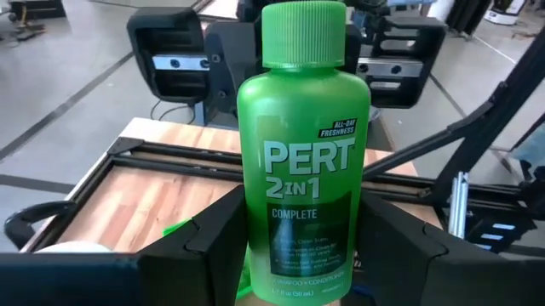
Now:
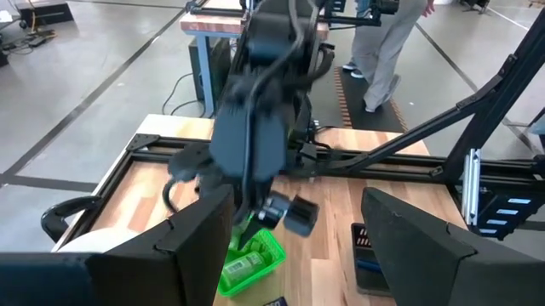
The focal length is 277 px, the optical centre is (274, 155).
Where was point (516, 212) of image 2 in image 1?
[501, 237]
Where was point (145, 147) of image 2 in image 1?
[127, 151]
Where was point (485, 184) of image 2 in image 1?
[472, 208]
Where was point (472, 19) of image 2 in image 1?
[458, 45]
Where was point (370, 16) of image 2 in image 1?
[364, 35]
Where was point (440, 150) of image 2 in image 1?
[428, 172]
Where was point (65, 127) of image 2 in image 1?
[47, 124]
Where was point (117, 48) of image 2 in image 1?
[109, 48]
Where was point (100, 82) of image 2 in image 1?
[88, 81]
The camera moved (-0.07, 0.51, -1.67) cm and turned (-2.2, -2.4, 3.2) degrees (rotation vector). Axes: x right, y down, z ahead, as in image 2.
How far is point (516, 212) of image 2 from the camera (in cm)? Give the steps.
Same point in image 1: (501, 237)
Lens distortion: small
With the camera's turn undone = (501, 237) rotated by (2.2, 2.4, -3.2) degrees = (523, 215)
Shift in x = 523 - 516 = 7 px, too small to triangulate
Estimated depth ~ 65.3 cm
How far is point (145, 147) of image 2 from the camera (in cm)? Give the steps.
Same point in image 1: (127, 151)
Lens distortion: small
With the camera's turn undone = (127, 151) rotated by (2.2, 2.4, -3.2) degrees = (141, 148)
Shift in x = 141 - 145 = -4 px, too small to triangulate
Estimated depth ~ 65.3 cm
